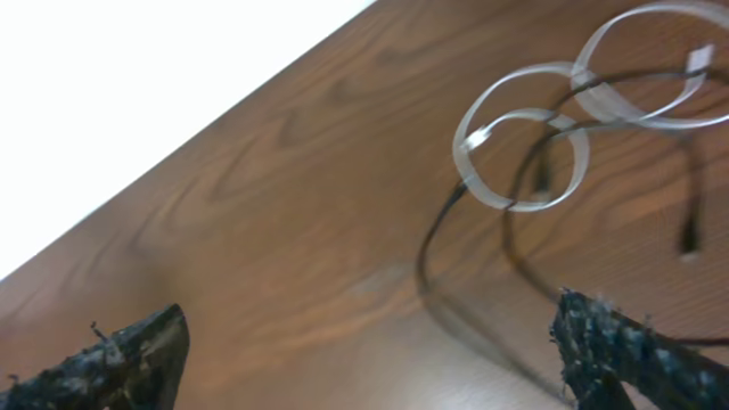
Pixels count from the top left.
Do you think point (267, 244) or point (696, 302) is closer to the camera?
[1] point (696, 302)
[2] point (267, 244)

[1] point (696, 302)

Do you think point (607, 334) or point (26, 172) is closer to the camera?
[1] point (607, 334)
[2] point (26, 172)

[1] point (607, 334)

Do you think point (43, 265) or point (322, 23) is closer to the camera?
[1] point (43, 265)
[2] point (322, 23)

[2] point (322, 23)

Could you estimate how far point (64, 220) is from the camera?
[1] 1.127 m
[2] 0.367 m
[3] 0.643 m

[3] 0.643 m

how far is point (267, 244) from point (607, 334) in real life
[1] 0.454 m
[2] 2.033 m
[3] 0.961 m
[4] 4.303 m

[1] 0.454 m

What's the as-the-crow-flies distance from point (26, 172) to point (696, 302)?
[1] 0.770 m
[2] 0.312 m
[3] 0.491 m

[1] 0.770 m

